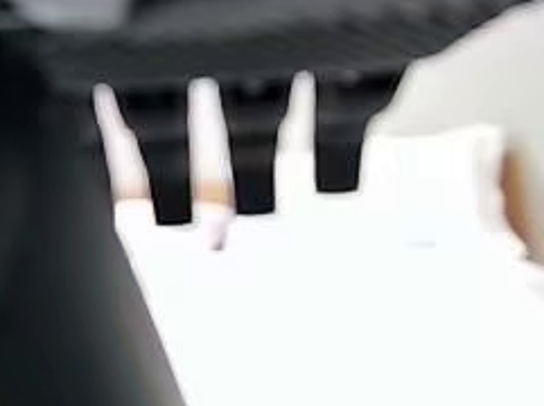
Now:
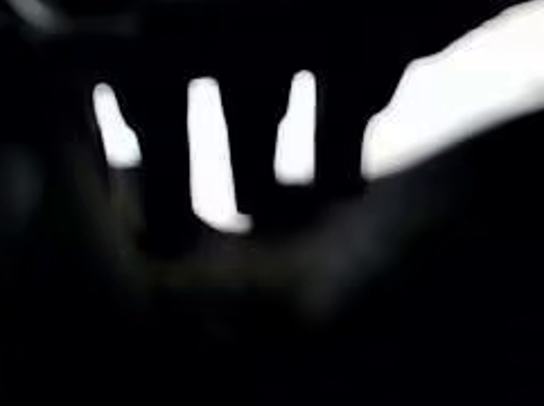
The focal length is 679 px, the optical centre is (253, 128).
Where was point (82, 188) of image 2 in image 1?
on the gripper
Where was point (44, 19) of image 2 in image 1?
on the gripper
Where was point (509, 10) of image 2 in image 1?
on the gripper
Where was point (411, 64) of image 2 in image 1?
on the gripper
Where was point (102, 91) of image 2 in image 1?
on the gripper
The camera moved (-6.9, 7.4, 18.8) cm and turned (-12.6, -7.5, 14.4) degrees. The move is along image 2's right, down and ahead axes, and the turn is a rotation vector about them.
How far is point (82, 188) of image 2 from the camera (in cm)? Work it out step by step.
Same point in image 1: it moves with the camera, so can't triangulate
Estimated depth ≈ 6.2 cm
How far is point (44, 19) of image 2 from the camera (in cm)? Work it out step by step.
Same point in image 1: it moves with the camera, so can't triangulate
Estimated depth ≈ 5.6 cm
